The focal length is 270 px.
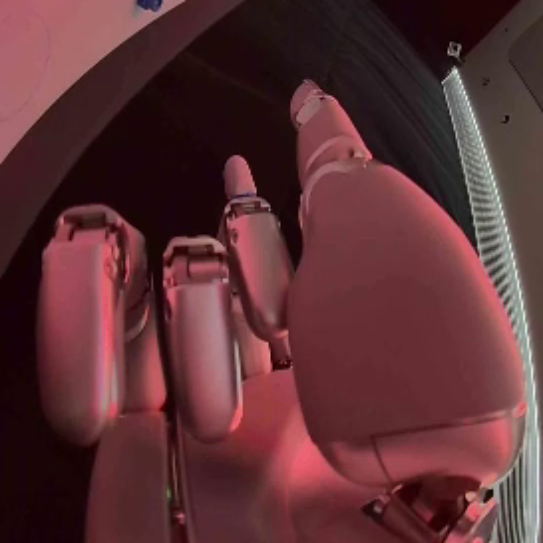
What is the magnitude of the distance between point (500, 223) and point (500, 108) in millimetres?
870

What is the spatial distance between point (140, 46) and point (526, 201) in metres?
1.919

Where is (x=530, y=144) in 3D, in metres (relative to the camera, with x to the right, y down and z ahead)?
(1.709, -0.608, 1.144)

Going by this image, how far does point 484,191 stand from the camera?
1.444 meters

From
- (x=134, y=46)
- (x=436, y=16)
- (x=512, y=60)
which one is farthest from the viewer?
(x=436, y=16)

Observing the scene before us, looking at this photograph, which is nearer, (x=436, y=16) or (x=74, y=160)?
(x=74, y=160)

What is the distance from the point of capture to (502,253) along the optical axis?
1.231m

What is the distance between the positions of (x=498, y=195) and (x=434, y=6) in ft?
5.587

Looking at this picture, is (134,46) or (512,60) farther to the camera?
(512,60)

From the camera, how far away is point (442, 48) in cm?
195.5

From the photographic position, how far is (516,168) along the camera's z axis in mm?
1228

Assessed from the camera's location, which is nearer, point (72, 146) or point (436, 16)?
point (72, 146)

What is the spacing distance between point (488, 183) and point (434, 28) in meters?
1.519

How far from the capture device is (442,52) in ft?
6.497

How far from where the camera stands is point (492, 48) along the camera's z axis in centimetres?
156.2

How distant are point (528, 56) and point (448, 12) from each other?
2.999 ft

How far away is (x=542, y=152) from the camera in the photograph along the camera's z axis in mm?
1052

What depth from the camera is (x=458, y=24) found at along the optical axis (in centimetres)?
172.7

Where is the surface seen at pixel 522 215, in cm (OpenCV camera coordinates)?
(150.3, -20.4, 114.6)

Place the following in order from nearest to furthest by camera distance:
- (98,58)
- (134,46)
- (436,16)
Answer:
(98,58), (134,46), (436,16)

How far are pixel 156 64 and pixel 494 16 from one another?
3.151m

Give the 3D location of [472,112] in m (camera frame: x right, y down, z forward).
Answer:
(1.734, -1.058, 1.706)

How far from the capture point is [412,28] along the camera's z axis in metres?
1.927
